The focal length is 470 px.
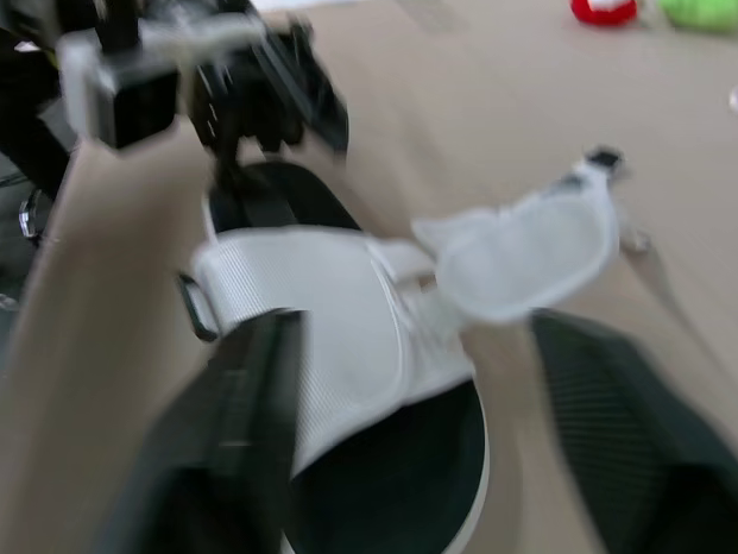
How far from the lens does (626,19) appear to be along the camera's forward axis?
0.519m

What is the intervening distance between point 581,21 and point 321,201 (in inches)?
18.15

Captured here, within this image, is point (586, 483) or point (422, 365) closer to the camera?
point (586, 483)

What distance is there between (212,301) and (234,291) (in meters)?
0.011

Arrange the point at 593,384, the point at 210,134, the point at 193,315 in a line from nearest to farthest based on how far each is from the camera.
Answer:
the point at 593,384, the point at 193,315, the point at 210,134

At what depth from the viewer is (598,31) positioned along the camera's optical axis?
1.715ft

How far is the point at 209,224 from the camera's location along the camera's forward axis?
0.844 ft

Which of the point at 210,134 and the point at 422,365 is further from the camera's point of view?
the point at 210,134

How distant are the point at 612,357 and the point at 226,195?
226 millimetres

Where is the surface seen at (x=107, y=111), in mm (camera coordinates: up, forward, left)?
(73, 203, 115)

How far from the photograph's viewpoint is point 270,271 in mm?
190

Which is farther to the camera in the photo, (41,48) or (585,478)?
(41,48)

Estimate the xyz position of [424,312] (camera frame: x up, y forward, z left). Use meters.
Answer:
(-0.015, 0.197, -0.023)

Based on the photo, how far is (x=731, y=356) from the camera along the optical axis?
9.36 inches

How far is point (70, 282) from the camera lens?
288 millimetres

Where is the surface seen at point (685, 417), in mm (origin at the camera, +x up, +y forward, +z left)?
(-20, 64, -44)

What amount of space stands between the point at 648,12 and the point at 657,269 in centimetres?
44.3

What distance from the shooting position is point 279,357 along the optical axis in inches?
3.16

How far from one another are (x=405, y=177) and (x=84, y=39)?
0.688ft

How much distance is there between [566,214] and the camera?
0.194 m

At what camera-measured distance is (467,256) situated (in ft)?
0.658

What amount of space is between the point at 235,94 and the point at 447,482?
0.641 ft

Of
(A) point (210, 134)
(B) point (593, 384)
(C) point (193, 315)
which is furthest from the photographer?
(A) point (210, 134)
